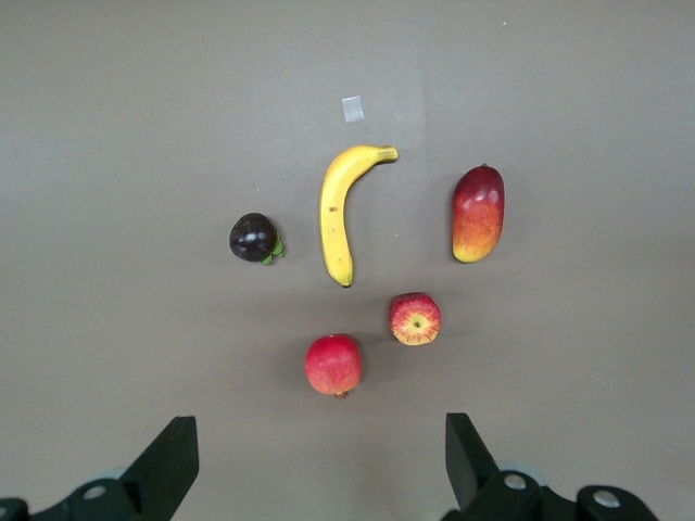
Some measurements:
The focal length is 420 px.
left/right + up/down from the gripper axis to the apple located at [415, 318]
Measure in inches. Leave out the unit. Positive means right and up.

[3.5, -1.4]

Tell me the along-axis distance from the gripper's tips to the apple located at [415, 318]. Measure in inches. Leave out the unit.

14.0

